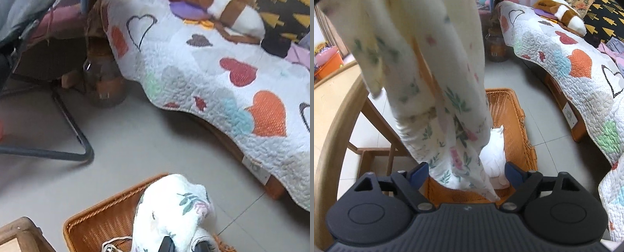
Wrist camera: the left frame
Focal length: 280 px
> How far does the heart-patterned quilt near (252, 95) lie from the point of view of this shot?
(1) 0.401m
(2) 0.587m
2
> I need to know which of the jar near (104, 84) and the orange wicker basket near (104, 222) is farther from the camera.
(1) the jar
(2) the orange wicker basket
1
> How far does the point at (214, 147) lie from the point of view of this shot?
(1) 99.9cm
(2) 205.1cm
1
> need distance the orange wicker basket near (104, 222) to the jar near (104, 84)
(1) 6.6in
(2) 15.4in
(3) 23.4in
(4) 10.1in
3
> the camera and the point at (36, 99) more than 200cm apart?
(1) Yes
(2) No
2
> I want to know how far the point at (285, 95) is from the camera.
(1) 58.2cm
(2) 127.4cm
1
